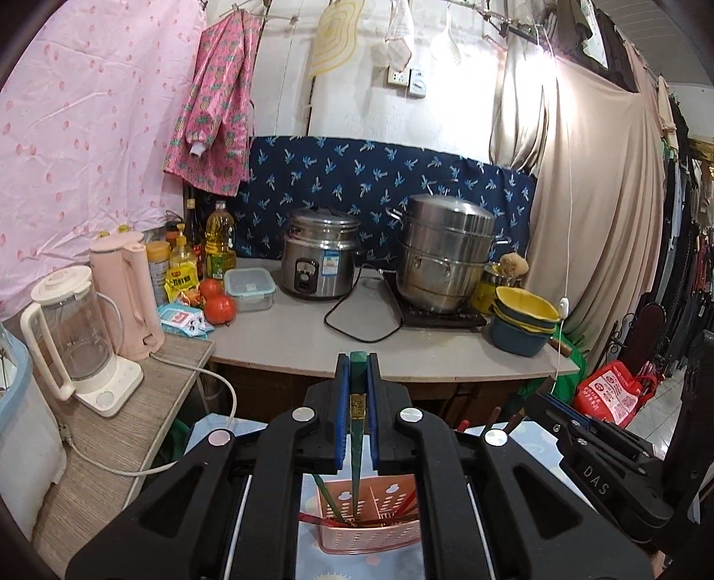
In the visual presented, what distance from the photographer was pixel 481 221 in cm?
67.6

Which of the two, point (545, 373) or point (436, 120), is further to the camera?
point (436, 120)

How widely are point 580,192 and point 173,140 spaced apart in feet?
4.952

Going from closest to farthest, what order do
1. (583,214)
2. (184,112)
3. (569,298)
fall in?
(184,112)
(583,214)
(569,298)

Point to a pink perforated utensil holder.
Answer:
[370,536]

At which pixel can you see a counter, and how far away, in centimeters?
[307, 334], 68.6 centimeters

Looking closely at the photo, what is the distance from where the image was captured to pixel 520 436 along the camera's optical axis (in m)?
0.455

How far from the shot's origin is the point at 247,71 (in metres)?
0.679

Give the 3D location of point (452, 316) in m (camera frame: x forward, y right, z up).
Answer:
(0.795, 0.289, -0.083)

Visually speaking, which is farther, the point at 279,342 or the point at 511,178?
the point at 511,178

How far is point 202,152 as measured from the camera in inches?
27.40

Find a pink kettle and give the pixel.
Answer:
(127, 294)

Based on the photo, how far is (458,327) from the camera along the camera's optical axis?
32.40 inches

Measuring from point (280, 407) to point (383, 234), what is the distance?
74.9 centimetres

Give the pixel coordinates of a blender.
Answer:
(76, 329)

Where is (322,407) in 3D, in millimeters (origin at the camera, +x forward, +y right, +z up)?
(89, -12, -41)

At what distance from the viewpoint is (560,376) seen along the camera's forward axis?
75.9 centimetres

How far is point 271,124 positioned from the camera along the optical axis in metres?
0.950

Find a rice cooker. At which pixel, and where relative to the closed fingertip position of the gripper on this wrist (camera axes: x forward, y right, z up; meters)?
(318,259), offset (0.655, -0.111, 0.120)

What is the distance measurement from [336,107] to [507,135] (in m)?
0.740

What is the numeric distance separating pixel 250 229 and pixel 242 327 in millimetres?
557

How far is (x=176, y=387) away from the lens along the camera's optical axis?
0.403 meters

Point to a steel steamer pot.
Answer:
(446, 255)
